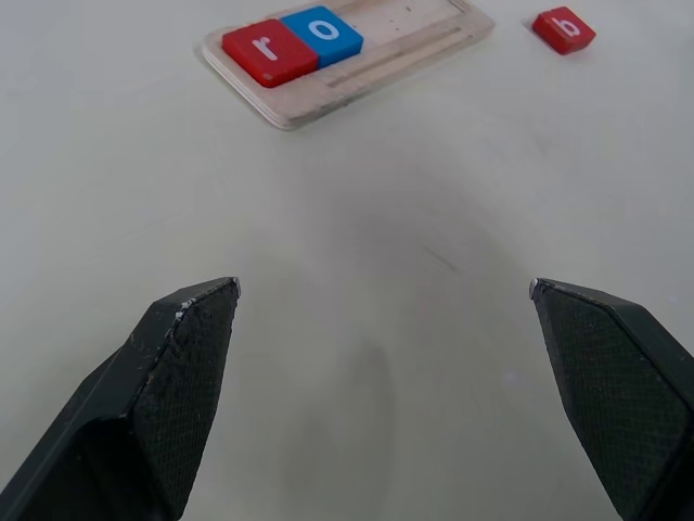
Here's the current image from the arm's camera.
Which lies at the greater depth: point x=364, y=98 or point x=320, y=315?
(a) point x=320, y=315
(b) point x=364, y=98
b
How much distance separates the camera from point x=392, y=469?
(a) 5.6 centimetres
(b) 11.6 centimetres
(c) 23.9 centimetres
(d) 49.5 centimetres
b
Looking at this photo, is point x=141, y=371 farther from the camera than point x=374, y=322?
(a) No
(b) Yes
a
Does point x=322, y=62 sit beyond the 50 centimetres mark from the camera?
(a) Yes
(b) No
b
How far is point x=552, y=61 from me, looking through this camera?
(a) 14.6 centimetres
(b) 25.6 centimetres
b
